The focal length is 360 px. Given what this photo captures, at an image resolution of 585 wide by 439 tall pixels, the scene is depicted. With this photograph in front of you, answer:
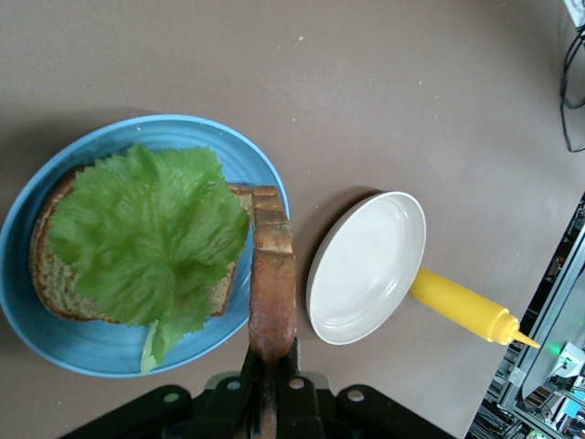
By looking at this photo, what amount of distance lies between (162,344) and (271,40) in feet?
0.78

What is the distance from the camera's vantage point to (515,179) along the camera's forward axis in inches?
26.49

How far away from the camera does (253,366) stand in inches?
5.26

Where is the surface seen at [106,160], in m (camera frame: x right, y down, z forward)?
(-0.114, -0.038, 0.212)

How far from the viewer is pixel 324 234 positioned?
38.8cm

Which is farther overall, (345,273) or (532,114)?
(532,114)

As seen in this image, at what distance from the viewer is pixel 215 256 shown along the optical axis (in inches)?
9.49

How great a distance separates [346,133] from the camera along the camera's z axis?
0.35m

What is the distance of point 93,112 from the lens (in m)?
0.22

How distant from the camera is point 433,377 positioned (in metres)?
0.79

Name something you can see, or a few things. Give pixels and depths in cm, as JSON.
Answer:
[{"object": "crinkled green lettuce leaf", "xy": [147, 230], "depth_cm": 22.3}, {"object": "blue plate", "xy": [101, 343], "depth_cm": 26.0}, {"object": "brown bread slice", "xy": [54, 274], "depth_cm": 21.7}]

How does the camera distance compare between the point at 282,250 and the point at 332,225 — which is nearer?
the point at 282,250

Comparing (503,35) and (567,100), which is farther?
(567,100)

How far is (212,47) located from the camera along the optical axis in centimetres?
24.6

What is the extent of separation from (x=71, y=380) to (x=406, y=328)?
0.50 metres

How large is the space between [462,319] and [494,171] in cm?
27.5

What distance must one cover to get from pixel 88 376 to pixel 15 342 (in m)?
0.06

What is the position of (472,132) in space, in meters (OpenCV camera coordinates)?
(0.254, -0.131, 0.506)
